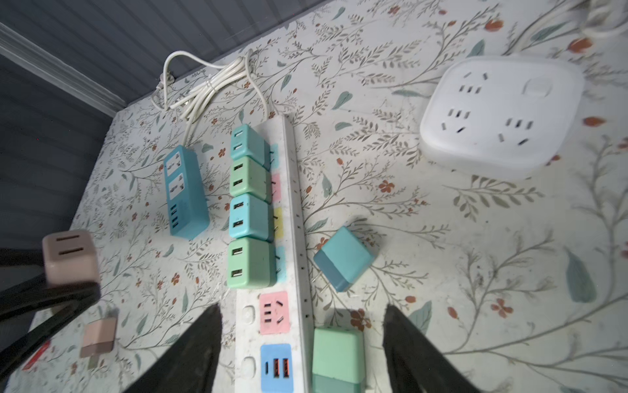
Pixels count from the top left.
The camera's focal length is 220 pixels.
If the blue power strip at pixel [188, 213] slid straight toward the gripper, which way would it move across this image, left or right? Right
After rotating the image 180 degrees, would the white power strip at pixel [275, 130] be shown lower than the blue power strip at pixel [188, 213]? Yes
If y increases upward from the bottom of the image, is the y of the white power strip at pixel [275, 130] minus the y of the blue power strip at pixel [188, 213] positive or negative? Positive
